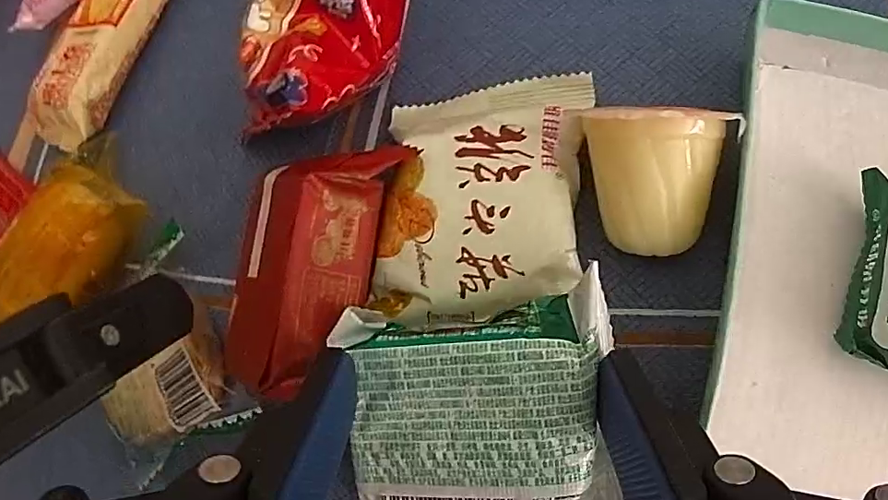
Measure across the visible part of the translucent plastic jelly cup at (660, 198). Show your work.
Actual size: about 3.7 cm
Opposite edges: (660, 107), (660, 256)
Size in pixels = 256 - 107 = 149 px
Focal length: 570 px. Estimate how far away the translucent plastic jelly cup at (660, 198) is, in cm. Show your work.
Depth = focal length * actual size / size in pixels = 570 * 3.7 / 149 = 14.2 cm
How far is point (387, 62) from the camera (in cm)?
17.5
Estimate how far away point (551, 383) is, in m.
0.114
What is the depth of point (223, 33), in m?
0.224
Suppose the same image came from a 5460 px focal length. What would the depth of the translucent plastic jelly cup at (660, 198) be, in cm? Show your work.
Depth = focal length * actual size / size in pixels = 5460 * 3.7 / 149 = 135.6 cm
